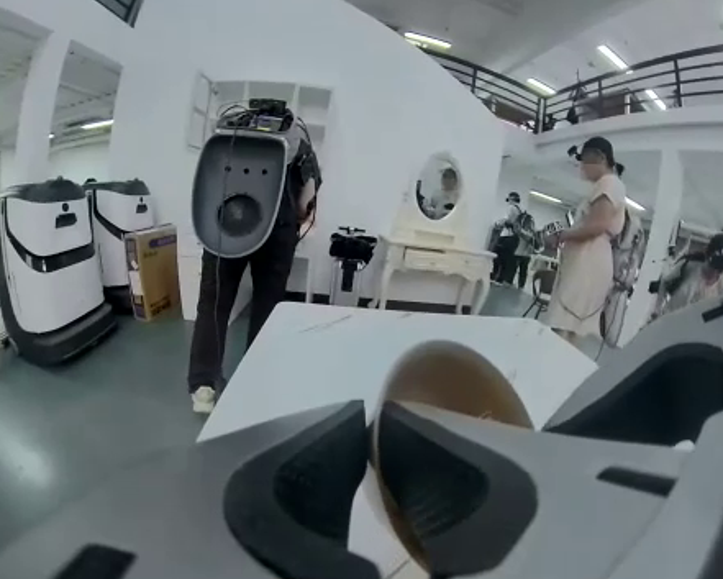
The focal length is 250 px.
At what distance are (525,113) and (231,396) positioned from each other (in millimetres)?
5822

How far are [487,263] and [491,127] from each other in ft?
4.833

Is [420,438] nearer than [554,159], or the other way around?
[420,438]

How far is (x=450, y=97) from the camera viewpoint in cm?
191.5

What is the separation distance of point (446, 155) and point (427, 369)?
243.1 centimetres

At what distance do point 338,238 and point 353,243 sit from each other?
12.4 cm

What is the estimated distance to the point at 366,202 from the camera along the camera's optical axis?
2106 mm

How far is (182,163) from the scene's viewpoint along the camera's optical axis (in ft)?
5.647

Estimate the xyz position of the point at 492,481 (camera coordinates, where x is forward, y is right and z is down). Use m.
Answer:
(0.060, 0.040, 0.060)

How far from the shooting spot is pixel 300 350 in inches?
15.59

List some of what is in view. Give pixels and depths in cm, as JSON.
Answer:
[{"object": "round tan wooden bowl", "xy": [469, 378], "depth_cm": 13.5}]

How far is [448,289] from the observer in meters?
2.492

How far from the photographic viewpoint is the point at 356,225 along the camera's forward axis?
215.4cm

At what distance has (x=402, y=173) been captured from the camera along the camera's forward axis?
6.821ft

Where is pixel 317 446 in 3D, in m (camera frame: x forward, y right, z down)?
(0.075, -0.015, 0.053)

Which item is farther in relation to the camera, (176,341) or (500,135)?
(500,135)

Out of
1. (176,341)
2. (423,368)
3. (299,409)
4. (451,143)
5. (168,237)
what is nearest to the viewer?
(423,368)

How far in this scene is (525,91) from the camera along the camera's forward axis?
10.961ft
